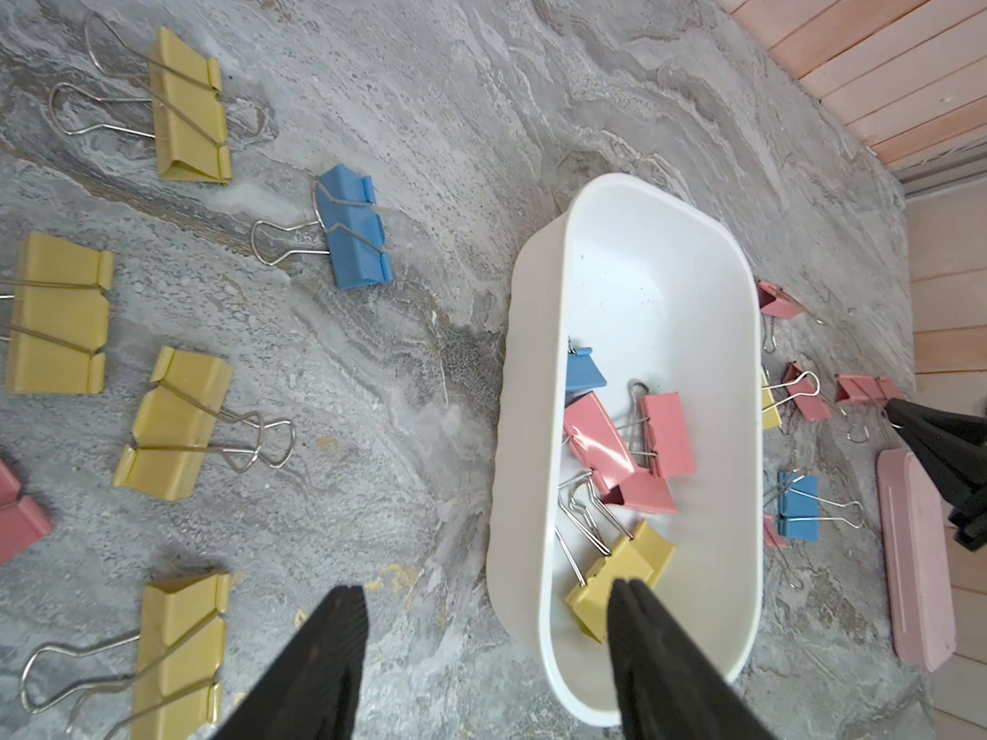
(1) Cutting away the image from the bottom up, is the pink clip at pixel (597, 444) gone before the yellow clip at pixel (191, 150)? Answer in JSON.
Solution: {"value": "yes"}
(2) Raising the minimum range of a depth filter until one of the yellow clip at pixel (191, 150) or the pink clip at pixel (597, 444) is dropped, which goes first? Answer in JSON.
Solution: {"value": "the yellow clip"}
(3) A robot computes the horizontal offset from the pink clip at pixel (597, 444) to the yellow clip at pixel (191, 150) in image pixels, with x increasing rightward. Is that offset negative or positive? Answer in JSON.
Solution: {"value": "negative"}
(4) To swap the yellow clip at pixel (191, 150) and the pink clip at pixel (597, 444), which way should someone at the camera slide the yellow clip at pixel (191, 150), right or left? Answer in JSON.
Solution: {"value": "right"}
